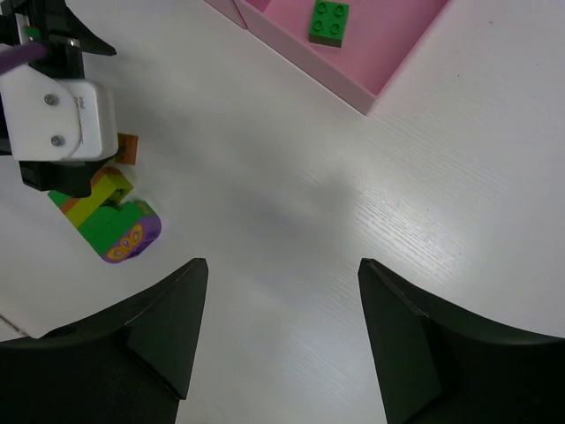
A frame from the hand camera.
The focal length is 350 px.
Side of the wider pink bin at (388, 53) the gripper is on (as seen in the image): left
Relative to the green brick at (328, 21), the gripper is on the left.
